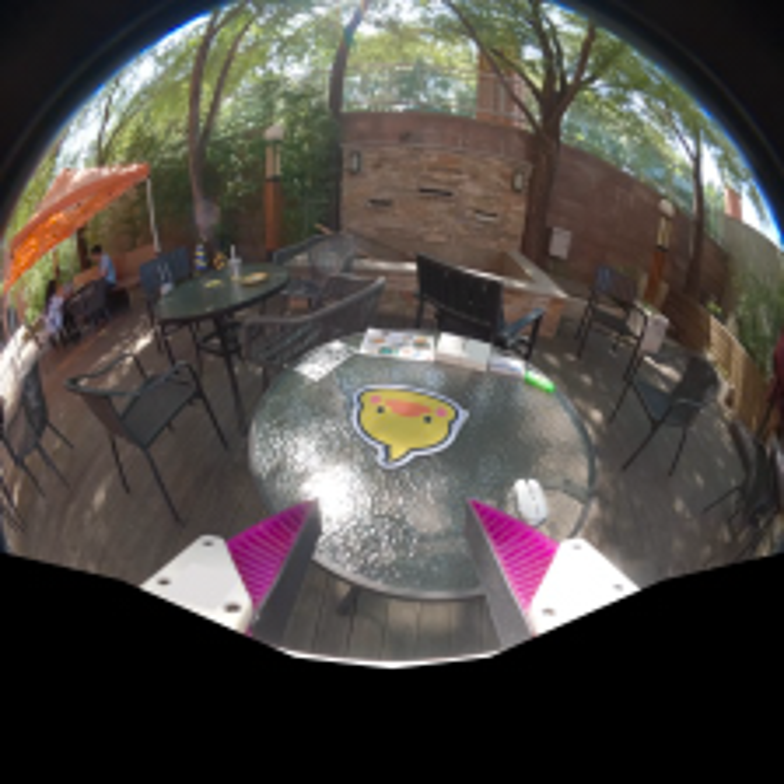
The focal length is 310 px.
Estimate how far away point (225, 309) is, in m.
1.131
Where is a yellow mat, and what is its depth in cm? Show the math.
Pixel: (407, 425)
Edge pixels: (355, 427), (460, 427)
Apparent size = 460 - 355 = 105 px
Actual size ~ 22.3 cm
Depth = focal length * actual size / apparent size = 310 * 22.3 / 105 = 65.8 cm
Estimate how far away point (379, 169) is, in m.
3.361
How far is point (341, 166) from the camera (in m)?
3.325
